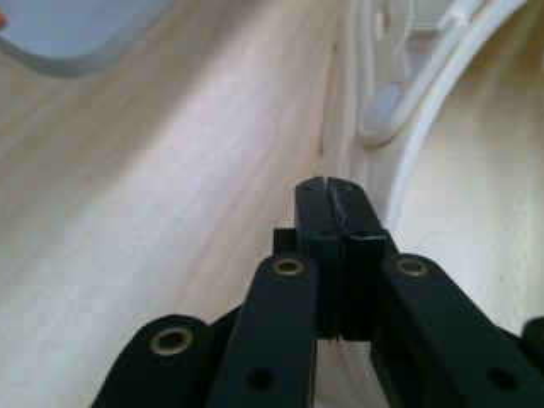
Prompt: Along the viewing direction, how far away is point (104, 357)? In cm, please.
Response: I'd estimate 12.5 centimetres.

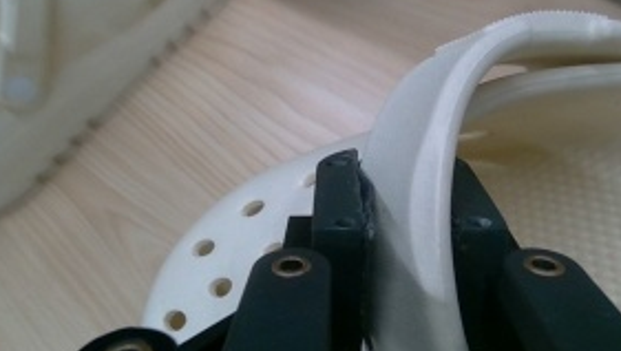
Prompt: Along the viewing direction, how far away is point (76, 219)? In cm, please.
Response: I'd estimate 30.0 centimetres.

